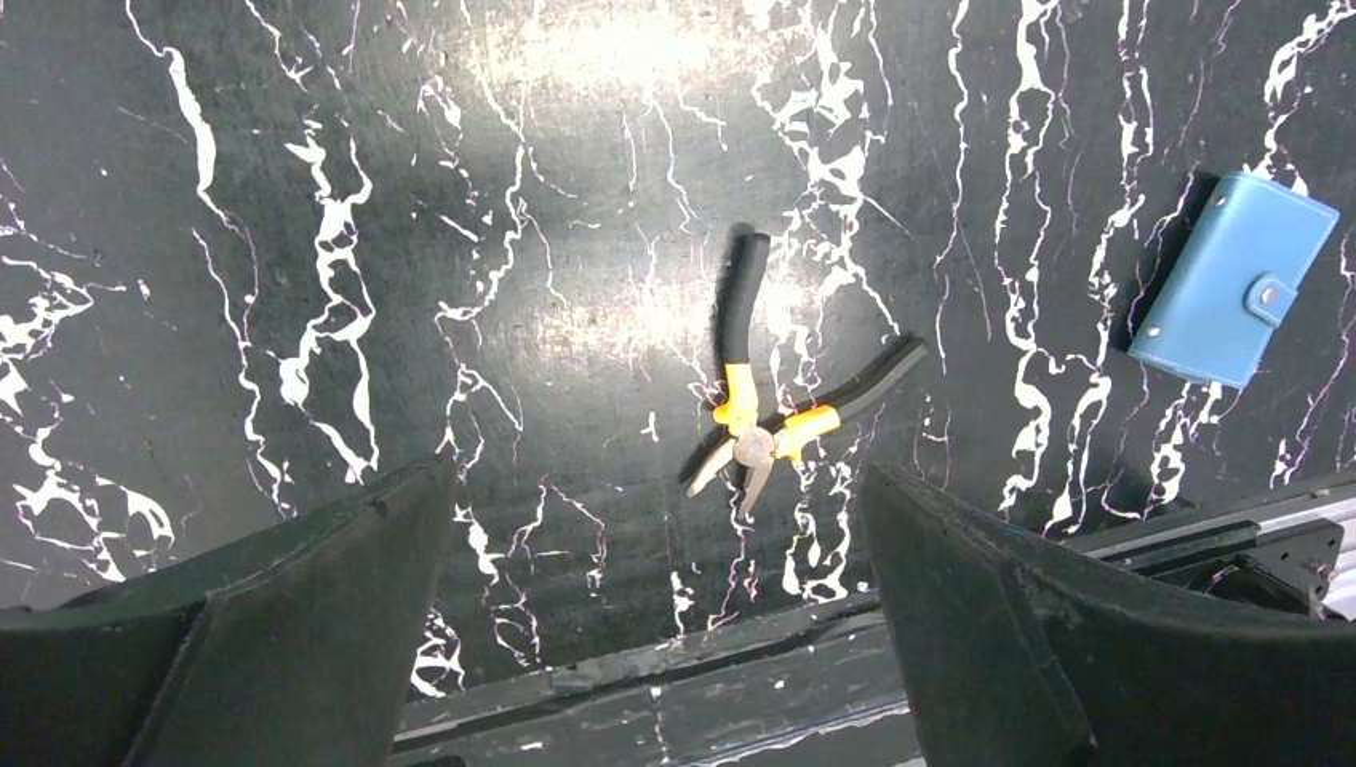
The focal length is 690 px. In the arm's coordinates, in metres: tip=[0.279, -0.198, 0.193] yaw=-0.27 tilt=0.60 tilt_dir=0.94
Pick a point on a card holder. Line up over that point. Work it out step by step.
Card holder: pixel (1264, 227)
Where the gripper would land: (567, 309)
Gap right in the picture ≈ 0.363 m
Gap up in the picture ≈ 0.034 m
Picture right, in the arm's axes = (cos(yaw), sin(yaw)) = (cos(-0.27), sin(-0.27)) = (0.964, -0.267)
Picture up, in the arm's axes = (-sin(yaw), cos(yaw)) = (0.267, 0.964)
Move = gap right · picture right + gap up · picture up = 0.363 · (0.964, -0.267) + 0.034 · (0.267, 0.964) = (0.359, -0.064) m
Target = tip + move = (0.279, -0.198) + (0.359, -0.064) = (0.638, -0.262) m
Distance to move = √(0.359² + (-0.064)²) = 0.365 m
Lined up to begin with (within 0.02 m)? 0.365 ≥ 0.02, so no
